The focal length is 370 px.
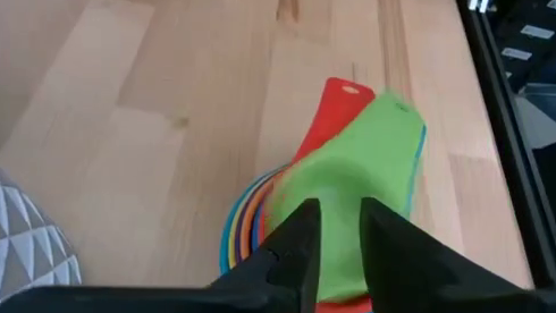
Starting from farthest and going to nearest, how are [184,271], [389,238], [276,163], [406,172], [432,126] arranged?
[432,126] > [276,163] > [184,271] > [406,172] > [389,238]

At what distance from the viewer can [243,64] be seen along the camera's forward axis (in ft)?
0.936

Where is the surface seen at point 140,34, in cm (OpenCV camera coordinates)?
(-10.5, -9.3, 28.5)

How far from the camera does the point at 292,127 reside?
263 millimetres

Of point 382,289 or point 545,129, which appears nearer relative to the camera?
point 382,289

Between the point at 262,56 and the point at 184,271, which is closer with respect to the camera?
the point at 184,271

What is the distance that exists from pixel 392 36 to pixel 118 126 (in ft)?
0.800

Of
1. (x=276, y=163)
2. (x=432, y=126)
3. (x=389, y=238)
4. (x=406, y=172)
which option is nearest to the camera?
(x=389, y=238)

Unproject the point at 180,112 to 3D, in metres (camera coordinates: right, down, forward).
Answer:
(-0.066, -0.030, 0.255)

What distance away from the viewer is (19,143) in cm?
22.8

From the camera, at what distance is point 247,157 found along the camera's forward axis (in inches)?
9.68

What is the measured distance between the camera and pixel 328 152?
0.166 m

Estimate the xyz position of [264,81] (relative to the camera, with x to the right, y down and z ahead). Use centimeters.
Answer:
(-1.0, -5.7, 28.0)

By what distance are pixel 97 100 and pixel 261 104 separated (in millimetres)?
109

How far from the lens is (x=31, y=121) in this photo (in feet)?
0.773

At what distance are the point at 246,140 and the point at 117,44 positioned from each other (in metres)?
0.123

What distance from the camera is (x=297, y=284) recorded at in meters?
0.060

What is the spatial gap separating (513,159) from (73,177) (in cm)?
31.2

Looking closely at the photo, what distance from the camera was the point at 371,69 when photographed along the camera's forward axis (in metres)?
0.305

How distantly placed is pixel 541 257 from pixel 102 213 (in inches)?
11.08

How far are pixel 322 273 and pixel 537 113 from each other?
3.376 feet

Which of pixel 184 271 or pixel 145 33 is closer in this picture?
pixel 184 271

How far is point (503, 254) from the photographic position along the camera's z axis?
0.783 feet
